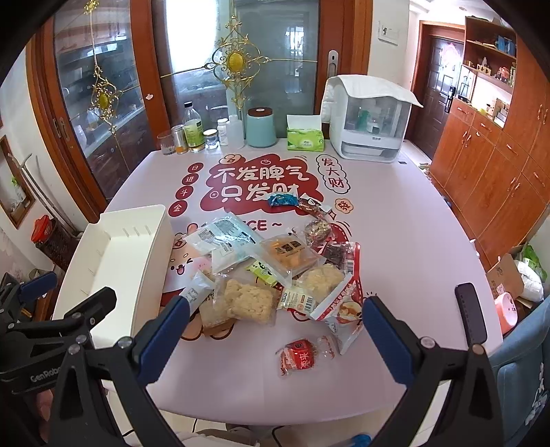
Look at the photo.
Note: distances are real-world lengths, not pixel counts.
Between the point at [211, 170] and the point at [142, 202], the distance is 23.9 centimetres.
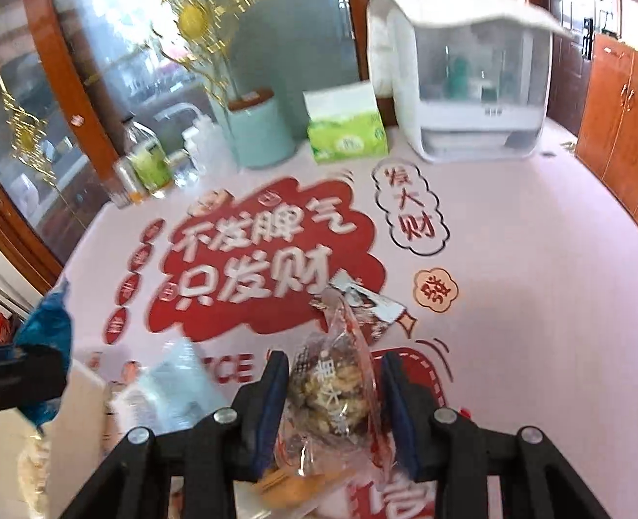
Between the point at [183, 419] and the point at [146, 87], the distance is 64.0 centimetres.
